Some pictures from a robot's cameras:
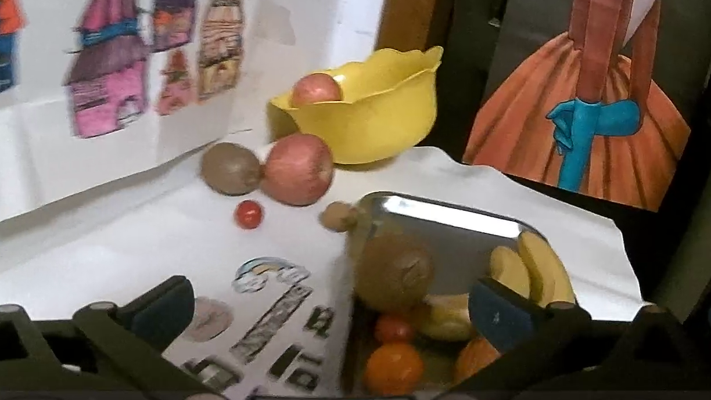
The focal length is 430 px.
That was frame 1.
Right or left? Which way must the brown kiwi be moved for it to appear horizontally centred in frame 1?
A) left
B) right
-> B
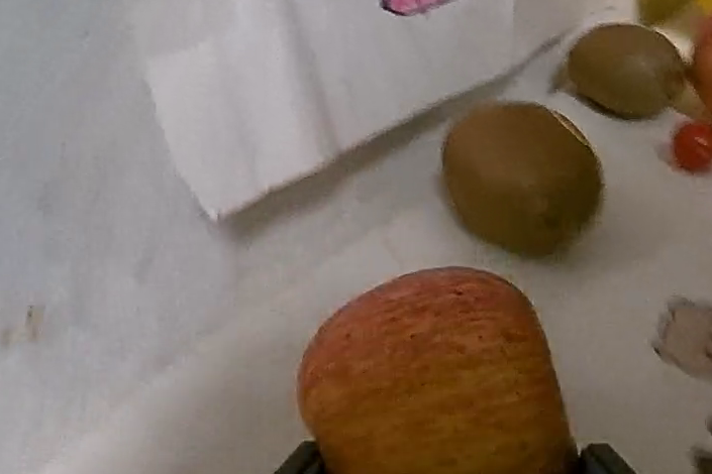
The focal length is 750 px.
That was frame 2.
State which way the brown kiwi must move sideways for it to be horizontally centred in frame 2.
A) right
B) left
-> B
